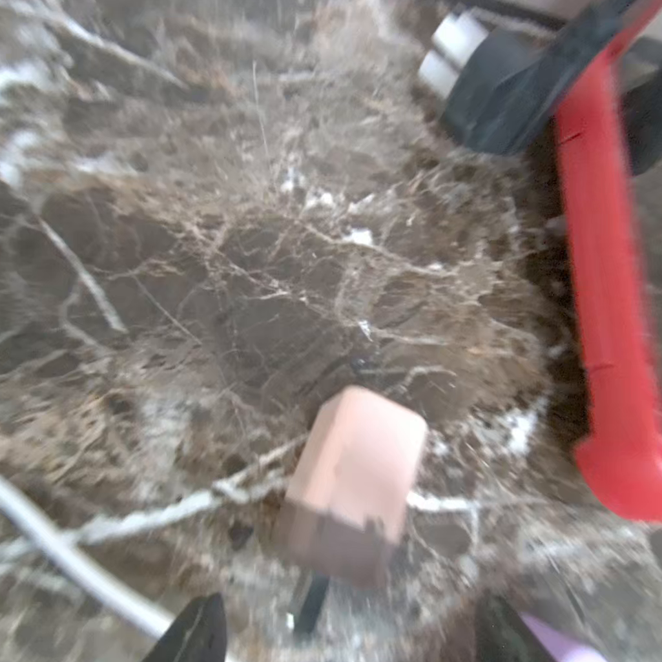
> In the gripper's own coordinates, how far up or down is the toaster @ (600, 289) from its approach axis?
Up: 1.7 inches.
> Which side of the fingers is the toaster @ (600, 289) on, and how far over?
Right: 3.5 inches.
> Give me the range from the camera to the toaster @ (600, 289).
6.0 inches.
